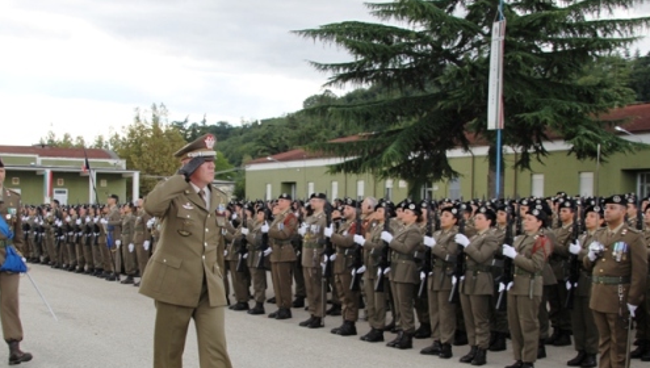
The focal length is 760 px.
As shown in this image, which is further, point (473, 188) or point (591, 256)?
point (473, 188)

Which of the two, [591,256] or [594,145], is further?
[594,145]

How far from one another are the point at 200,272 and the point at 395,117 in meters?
21.5

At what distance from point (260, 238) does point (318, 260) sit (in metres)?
1.51

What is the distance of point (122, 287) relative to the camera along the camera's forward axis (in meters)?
16.0

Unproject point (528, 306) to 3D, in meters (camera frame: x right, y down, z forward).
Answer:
(2.11, 1.27, 7.91)

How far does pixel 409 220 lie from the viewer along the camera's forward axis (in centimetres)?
966

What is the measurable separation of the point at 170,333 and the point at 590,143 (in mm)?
19411

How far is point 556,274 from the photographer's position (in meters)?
9.72

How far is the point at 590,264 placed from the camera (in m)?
7.50

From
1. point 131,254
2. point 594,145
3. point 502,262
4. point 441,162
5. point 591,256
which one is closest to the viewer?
point 591,256

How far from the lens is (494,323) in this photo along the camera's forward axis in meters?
9.72

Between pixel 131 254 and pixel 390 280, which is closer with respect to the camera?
pixel 390 280

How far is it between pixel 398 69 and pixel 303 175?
24.9 meters

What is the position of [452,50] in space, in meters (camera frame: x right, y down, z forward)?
(4.26, -4.46, 25.67)

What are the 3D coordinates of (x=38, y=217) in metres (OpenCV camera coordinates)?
(-9.10, 1.06, 23.89)

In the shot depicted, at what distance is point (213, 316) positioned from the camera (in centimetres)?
542

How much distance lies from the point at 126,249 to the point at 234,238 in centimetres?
507

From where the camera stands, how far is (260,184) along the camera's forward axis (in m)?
55.6

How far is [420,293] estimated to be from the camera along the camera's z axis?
32.4 feet

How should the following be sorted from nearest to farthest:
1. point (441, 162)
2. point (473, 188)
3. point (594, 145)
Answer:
1. point (594, 145)
2. point (441, 162)
3. point (473, 188)

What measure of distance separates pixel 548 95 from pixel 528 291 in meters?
17.7

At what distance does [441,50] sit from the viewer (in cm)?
2531
